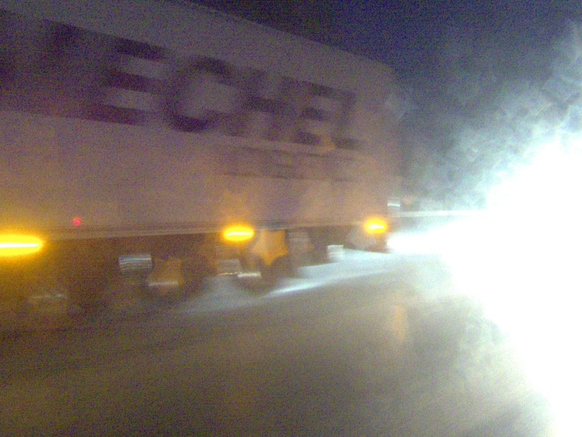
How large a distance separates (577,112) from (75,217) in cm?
6393

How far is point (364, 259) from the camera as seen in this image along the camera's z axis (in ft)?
25.5

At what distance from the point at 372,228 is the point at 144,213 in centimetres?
411

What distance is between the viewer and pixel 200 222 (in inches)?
235

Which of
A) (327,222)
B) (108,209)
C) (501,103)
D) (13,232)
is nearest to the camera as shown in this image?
(13,232)

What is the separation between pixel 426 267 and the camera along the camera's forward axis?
9.33m

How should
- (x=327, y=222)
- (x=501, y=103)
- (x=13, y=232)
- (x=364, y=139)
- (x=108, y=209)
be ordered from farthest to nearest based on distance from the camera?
(x=501, y=103)
(x=364, y=139)
(x=327, y=222)
(x=108, y=209)
(x=13, y=232)

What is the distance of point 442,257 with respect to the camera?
10.9 metres

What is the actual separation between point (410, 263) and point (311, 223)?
8.65 ft

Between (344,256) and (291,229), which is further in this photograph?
(344,256)

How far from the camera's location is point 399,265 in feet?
29.2

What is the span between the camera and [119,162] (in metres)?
5.34

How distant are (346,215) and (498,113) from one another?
202 feet

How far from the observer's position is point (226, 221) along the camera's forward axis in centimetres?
621

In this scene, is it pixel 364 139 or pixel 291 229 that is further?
pixel 364 139

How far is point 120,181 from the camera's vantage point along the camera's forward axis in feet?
17.7

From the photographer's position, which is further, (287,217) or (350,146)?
(350,146)

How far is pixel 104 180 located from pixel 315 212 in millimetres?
3262

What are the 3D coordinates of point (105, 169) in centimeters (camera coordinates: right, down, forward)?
(-218, -56, 526)

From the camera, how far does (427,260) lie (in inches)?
408

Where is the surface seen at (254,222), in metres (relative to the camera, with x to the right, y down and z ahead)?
(-0.53, 0.06, 6.48)

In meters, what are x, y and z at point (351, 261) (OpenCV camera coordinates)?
(1.08, 0.74, 7.73)

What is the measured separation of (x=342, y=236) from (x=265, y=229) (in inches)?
65.4
